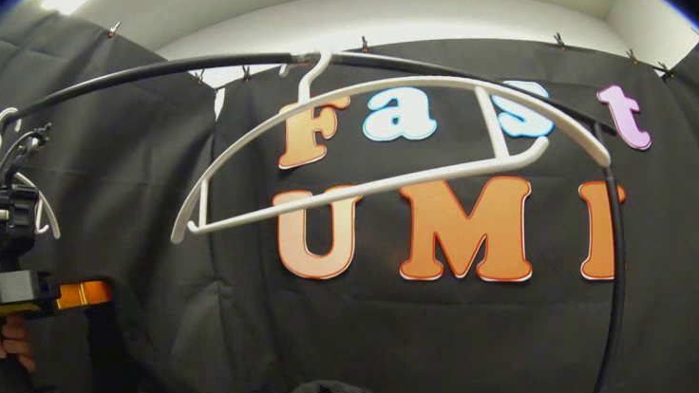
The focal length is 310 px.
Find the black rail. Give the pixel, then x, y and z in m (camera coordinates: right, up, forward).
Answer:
(155, 72), at (-0.208, 0.171, 0.264)

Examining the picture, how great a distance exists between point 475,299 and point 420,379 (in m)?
0.283

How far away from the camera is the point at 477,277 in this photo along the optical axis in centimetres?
69.4

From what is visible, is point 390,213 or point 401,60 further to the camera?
point 390,213

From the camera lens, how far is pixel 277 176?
109.0 centimetres

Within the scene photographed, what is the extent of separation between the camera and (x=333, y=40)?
49.37 inches

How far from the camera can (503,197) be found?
74.1 cm

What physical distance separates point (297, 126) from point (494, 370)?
1.117m

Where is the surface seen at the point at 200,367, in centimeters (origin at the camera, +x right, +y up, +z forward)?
(-49.5, -61.3, 75.7)

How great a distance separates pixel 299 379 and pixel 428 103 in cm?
109.0

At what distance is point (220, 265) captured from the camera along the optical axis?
0.968 m

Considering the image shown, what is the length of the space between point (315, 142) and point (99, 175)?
2.589 feet

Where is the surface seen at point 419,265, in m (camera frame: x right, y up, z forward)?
(0.185, -0.200, 0.763)

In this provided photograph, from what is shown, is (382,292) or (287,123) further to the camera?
(287,123)

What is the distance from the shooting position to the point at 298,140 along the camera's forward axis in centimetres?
111.2

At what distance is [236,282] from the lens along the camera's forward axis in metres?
0.939

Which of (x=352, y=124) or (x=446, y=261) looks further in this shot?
(x=352, y=124)

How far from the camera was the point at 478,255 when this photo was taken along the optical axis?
0.715 metres

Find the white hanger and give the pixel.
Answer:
(392,135)
